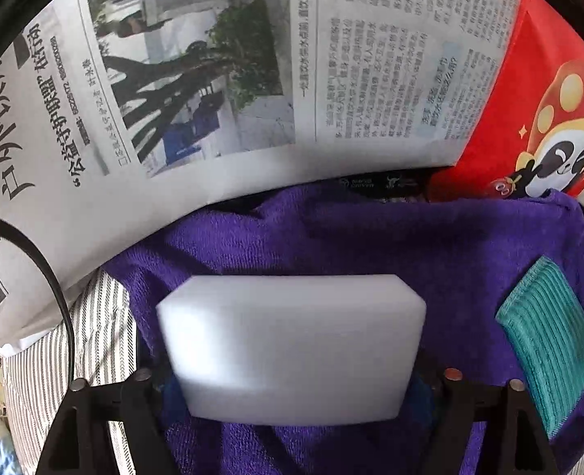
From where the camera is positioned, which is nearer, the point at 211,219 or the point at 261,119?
the point at 261,119

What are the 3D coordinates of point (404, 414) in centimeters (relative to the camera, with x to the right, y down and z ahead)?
(5.4, 8.4, 8.8)

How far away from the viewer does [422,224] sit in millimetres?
111

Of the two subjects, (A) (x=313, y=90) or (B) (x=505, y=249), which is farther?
(B) (x=505, y=249)

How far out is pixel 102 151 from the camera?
0.066 metres

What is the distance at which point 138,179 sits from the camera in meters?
0.080

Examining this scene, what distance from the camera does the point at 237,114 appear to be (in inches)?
3.01

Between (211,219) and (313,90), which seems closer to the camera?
(313,90)

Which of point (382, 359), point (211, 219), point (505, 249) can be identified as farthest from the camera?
point (505, 249)

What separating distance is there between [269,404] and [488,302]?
0.134 meters

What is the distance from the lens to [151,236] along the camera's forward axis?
0.097 m

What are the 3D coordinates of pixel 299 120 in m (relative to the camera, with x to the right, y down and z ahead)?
(0.003, -0.042, 0.083)

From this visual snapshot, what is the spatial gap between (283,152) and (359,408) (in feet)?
0.325

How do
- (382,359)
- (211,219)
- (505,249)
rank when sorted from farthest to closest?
(505,249)
(211,219)
(382,359)

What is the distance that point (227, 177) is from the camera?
0.094m

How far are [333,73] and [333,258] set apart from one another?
0.251ft

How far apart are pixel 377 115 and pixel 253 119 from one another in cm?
4.7

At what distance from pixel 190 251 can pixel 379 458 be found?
132 millimetres

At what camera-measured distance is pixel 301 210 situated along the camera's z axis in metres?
0.105

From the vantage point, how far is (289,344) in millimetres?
68

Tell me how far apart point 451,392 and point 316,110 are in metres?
0.106

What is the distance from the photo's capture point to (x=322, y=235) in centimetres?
10.7

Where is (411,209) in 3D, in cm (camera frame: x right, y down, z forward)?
(5.7, -1.4, 11.0)
